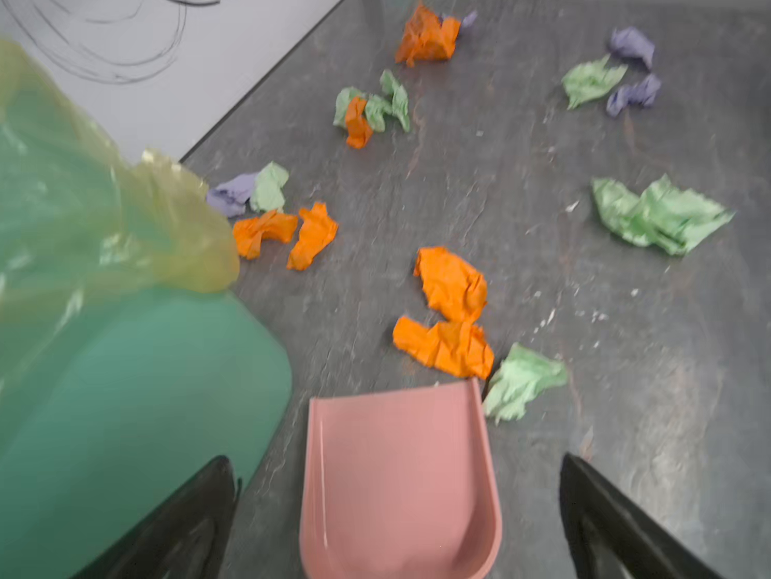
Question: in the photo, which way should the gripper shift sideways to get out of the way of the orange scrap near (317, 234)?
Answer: right

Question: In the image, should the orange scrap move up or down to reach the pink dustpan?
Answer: down

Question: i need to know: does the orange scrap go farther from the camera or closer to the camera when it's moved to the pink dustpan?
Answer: closer

